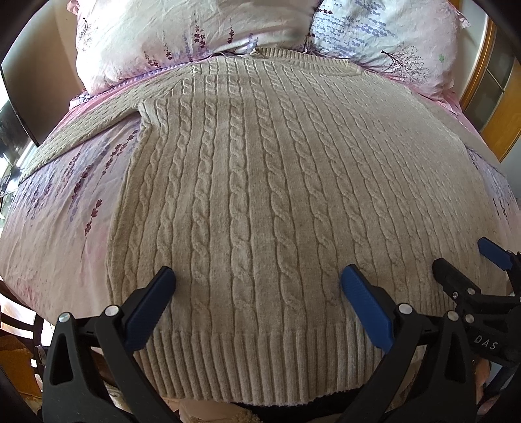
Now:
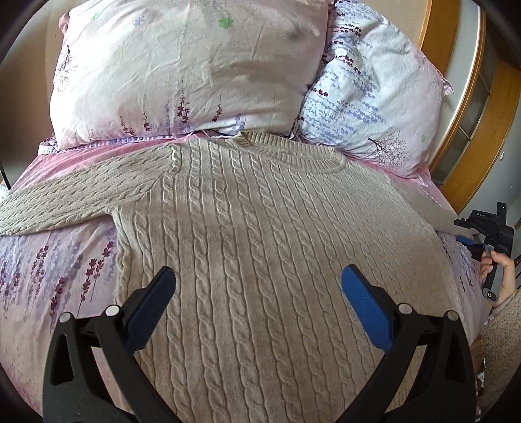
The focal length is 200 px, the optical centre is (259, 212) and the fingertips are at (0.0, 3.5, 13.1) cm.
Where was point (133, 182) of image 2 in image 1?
[158, 88]
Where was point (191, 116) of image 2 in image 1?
[207, 40]
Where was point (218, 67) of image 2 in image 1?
out of view
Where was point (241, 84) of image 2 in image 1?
[247, 9]
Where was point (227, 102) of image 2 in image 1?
[238, 24]
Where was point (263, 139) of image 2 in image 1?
[277, 53]
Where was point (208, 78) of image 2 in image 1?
[216, 8]
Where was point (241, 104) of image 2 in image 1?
[250, 25]
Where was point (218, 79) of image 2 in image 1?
[226, 8]
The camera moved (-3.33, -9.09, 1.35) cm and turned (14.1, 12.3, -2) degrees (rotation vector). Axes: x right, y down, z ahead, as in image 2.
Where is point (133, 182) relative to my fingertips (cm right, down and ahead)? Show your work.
Same point in image 1: (158, 88)
Lens distortion: too large to triangulate
Estimated depth ~ 20.3 cm
Right of the camera ~ -15.0 cm
Down from the camera ~ -3.5 cm
From the fingertips = (right, down, depth) - fingertips = (-15.0, -3.5, 20.3) - (0.0, 3.5, 13.1) = (-15.0, -7.0, 7.2) cm
Would closing now pinch that exact spot? no
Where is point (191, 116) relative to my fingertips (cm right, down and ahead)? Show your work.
Same point in image 1: (207, 40)
Lens distortion: too large to triangulate
Estimated depth ~ 27.8 cm
Right of the camera ~ -10.8 cm
Down from the camera ~ -15.2 cm
From the fingertips = (right, down, depth) - fingertips = (-10.8, -15.2, 27.8) - (0.0, 3.5, 13.1) = (-10.8, -18.7, 14.7) cm
Would closing now pinch that exact spot? no
